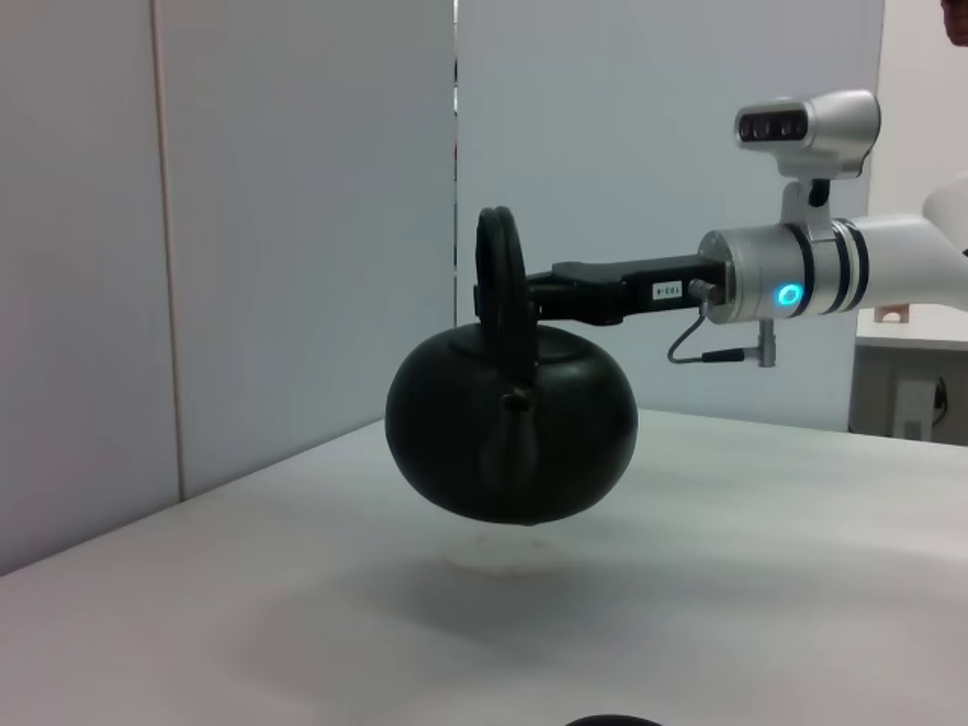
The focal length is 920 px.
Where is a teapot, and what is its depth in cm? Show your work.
Location: (511, 415)
Edge pixels: (434, 337), (634, 442)
Size in the image = √((634 - 434)² + (442 - 337)²) = 226 px
Actual size ≈ 11.4 cm
Depth = focal length · actual size / size in the image = 920 · 11.4 / 226 = 46.4 cm
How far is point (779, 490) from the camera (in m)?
0.672
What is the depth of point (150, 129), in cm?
60.8
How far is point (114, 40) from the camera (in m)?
0.577
